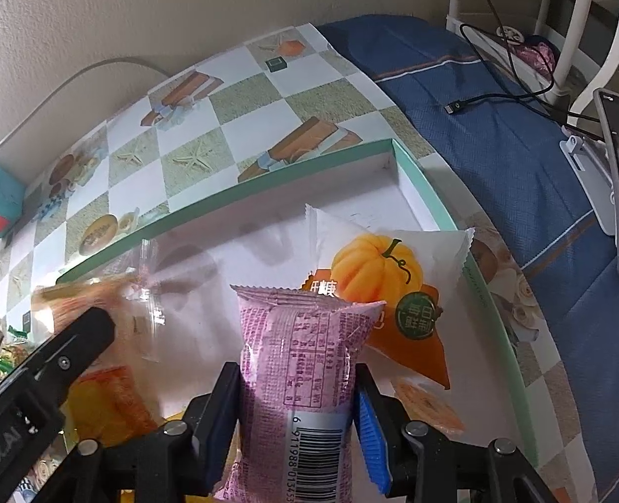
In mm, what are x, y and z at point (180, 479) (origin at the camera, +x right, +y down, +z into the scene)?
(-30, 53, 53)

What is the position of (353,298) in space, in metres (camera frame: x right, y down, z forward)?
(0.019, 0.020, 0.132)

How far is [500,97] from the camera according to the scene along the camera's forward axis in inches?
9.89

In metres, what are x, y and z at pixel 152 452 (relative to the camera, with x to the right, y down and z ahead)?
(-0.038, 0.047, 0.054)

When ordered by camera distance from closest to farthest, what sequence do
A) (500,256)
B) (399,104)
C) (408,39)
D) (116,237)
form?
1. (500,256)
2. (116,237)
3. (399,104)
4. (408,39)

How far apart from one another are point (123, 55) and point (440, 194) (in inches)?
14.90

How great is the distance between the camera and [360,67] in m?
0.283

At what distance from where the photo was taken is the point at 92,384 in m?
0.101

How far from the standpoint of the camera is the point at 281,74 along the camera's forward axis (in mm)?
286

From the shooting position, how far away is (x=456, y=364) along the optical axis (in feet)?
0.515

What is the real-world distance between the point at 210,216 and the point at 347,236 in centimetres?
10.1

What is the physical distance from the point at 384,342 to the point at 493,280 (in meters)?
0.105

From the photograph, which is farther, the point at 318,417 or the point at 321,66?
the point at 321,66

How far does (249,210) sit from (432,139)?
0.527ft

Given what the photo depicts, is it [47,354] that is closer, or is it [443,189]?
[47,354]

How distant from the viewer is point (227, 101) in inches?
11.01

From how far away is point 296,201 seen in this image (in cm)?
21.1

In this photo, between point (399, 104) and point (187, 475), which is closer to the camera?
point (187, 475)

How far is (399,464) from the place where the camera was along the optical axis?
60mm

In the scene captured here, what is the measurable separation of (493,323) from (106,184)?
13.82 inches

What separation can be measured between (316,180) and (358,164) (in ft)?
0.102

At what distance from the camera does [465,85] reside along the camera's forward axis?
260 millimetres

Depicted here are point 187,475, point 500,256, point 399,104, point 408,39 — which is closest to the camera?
point 187,475
